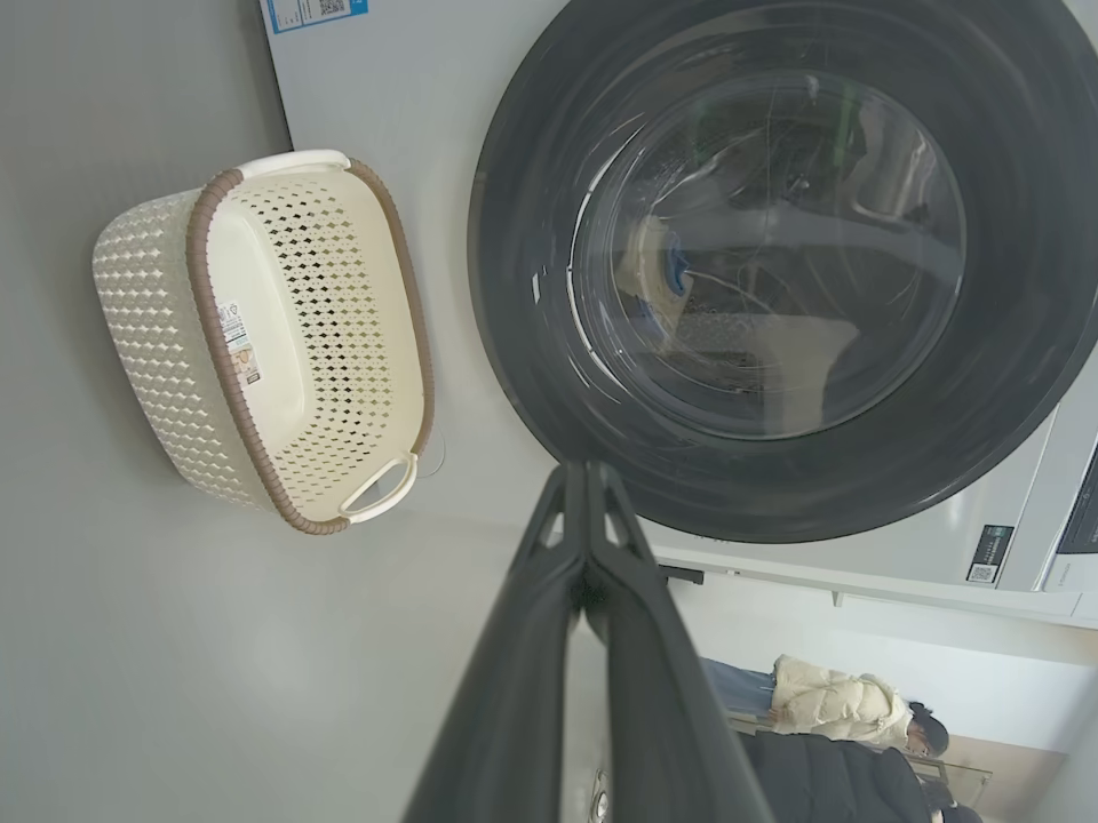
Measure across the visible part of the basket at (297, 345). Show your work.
Actual size ~ 24.3 cm
Opposite edges: (141, 403), (417, 301)
Size in the image = sqrt((417 - 141)**2 + (403 - 301)**2) = 294 px
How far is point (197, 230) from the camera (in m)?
0.310
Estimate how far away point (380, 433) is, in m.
0.573
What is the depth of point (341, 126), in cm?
49.0
